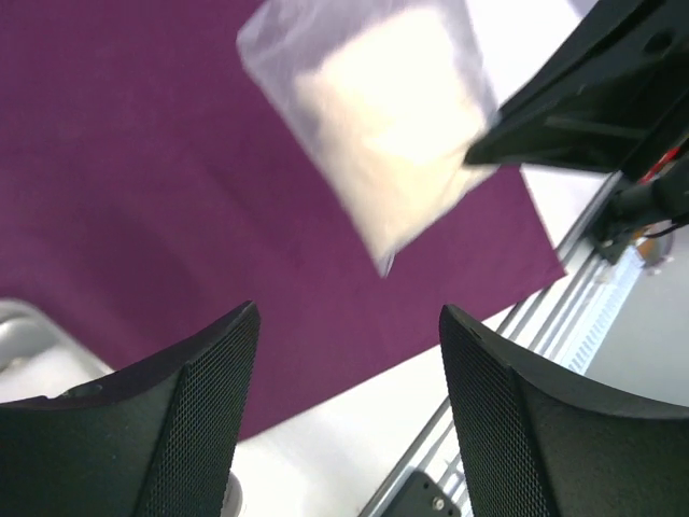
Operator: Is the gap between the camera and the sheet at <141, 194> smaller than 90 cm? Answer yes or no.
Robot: yes
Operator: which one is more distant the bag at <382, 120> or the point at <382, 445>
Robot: the point at <382, 445>
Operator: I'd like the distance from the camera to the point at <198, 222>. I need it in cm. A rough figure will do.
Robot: 39 cm
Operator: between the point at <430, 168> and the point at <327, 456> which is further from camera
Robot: the point at <327, 456>
